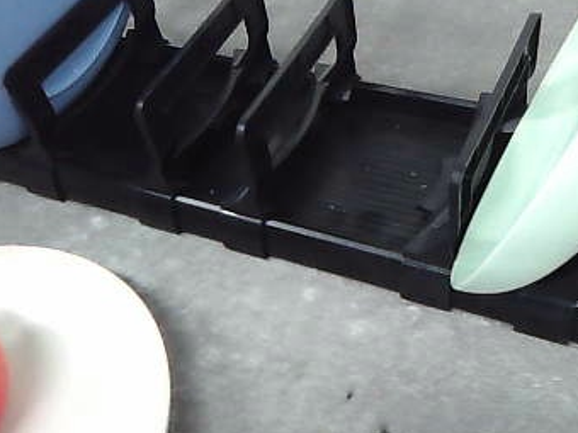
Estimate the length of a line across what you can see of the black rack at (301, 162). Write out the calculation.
Real size ≈ 12.6 cm
Opposite edges: (283, 259), (353, 11)
Size in pixels = √((353 - 283)² + (259 - 11)²) = 258 px
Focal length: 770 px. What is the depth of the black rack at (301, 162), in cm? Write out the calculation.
Depth = focal length × real size / size in pixels = 770 × 12.6 / 258 = 37.6 cm
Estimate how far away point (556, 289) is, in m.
0.30
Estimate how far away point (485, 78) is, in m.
0.42
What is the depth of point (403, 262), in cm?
32.4
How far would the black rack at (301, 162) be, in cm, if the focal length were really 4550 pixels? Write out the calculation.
Depth = focal length × real size / size in pixels = 4550 × 12.6 / 258 = 222.2 cm
